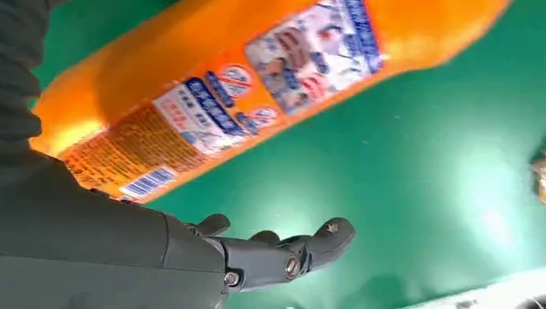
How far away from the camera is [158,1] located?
0.190 m

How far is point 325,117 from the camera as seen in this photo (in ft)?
0.895

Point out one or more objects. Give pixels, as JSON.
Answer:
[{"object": "bottle", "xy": [266, 86]}]

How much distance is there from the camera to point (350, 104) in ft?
0.864

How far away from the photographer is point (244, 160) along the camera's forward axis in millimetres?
309

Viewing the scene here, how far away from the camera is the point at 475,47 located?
0.229 m
